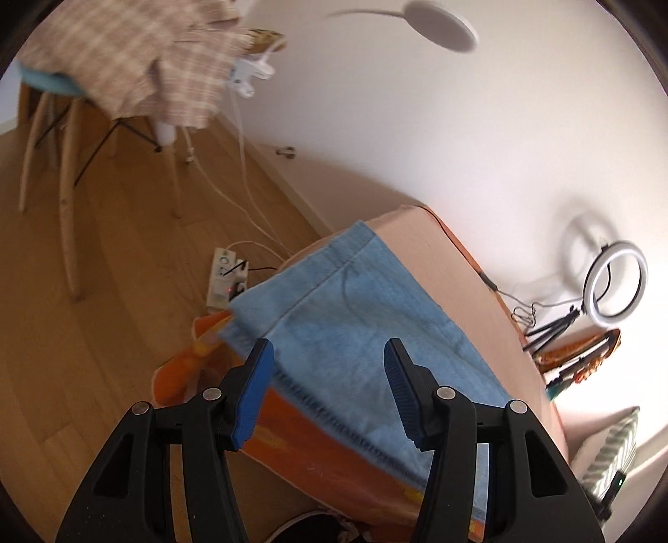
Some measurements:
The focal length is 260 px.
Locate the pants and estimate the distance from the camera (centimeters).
(x=355, y=317), 21.3 centimeters

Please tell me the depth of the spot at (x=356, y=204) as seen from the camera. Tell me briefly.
The spot at (x=356, y=204) sits 77.1 centimeters from the camera.

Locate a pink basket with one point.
I can't spot any pink basket.

